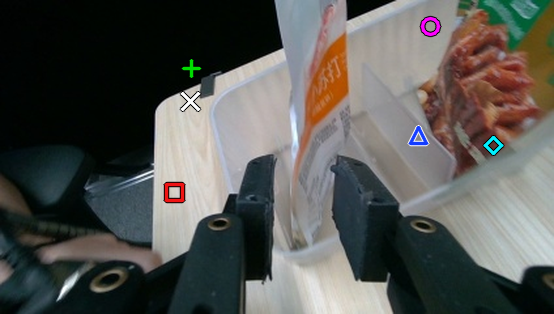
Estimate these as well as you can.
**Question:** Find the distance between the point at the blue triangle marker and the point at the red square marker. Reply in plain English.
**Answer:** Straight-line distance, the point at the blue triangle marker to the point at the red square marker: 253 mm.

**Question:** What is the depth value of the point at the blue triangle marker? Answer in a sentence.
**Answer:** Relative to the camera, the point at the blue triangle marker sits at a depth of 216 mm.

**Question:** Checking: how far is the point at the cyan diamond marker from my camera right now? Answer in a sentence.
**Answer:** The camera is separated from the point at the cyan diamond marker by 175 mm.

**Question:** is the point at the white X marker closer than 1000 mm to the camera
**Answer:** Yes.

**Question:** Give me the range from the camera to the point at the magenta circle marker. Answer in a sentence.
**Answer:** The z-distance from the camera to the point at the magenta circle marker is 259 mm.

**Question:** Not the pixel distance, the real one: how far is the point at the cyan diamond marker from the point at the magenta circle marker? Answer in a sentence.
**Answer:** Taking depth into account, the point at the cyan diamond marker and the point at the magenta circle marker are 141 mm apart.

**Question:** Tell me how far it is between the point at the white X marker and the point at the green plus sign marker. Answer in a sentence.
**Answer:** The distance separating the point at the white X marker and the point at the green plus sign marker is roughly 532 mm.

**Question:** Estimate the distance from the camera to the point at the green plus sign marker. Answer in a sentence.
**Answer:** The z-distance from the camera to the point at the green plus sign marker is 886 mm.

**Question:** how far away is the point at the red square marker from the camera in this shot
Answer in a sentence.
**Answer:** From the viewpoint of this photo, the point at the red square marker is 320 mm away.

